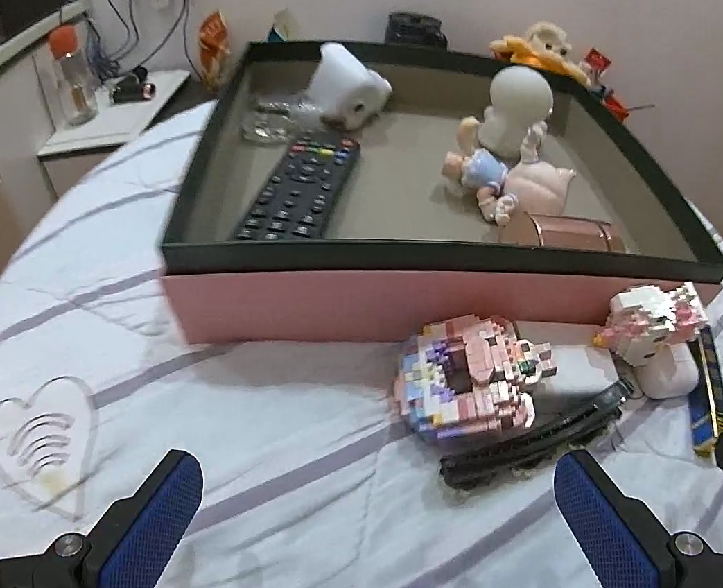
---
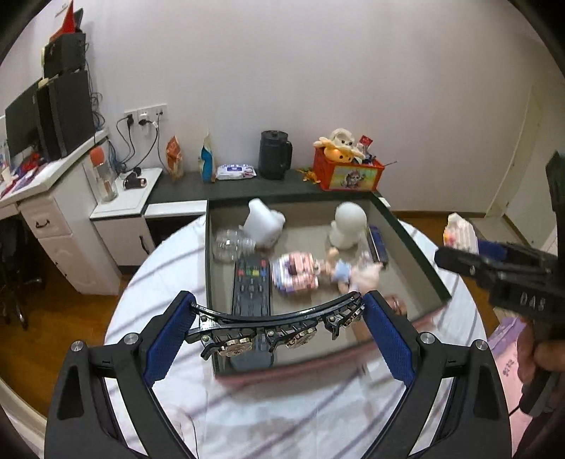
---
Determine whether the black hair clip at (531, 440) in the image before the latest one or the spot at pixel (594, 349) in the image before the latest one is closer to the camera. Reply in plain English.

The black hair clip at (531, 440) in the image before the latest one, by the look of it.

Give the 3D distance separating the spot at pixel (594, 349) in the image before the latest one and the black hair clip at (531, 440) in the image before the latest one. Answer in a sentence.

My estimate is 5.8 centimeters.

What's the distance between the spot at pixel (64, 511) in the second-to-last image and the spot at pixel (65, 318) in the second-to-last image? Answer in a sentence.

I get 9.8 centimeters.

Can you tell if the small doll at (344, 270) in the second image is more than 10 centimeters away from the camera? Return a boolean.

True

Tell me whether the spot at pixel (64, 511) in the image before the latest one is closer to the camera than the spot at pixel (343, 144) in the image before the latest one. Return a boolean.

True

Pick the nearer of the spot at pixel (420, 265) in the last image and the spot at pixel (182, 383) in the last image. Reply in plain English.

The spot at pixel (182, 383) in the last image, it seems.

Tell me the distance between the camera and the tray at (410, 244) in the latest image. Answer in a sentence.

I'd say 27.7 centimeters.

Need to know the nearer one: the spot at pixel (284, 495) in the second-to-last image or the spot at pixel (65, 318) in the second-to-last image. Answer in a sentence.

Pretty sure it's the spot at pixel (284, 495) in the second-to-last image.

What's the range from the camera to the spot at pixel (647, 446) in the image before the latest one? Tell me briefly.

16.3 centimeters, roughly.

